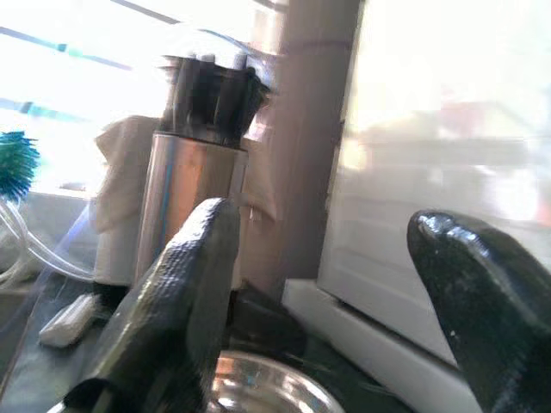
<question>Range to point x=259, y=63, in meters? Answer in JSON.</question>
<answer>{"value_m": 0.451}</answer>
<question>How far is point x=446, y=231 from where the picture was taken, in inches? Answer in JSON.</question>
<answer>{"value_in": 3.1}</answer>
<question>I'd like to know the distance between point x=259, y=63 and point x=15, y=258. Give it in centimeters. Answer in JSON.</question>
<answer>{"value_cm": 45.3}</answer>
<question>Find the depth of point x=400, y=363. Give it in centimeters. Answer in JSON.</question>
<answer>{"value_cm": 42.5}</answer>
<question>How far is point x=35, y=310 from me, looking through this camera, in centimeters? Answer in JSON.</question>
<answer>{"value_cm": 42.1}</answer>
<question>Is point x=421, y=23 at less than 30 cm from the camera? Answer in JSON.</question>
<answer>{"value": false}</answer>
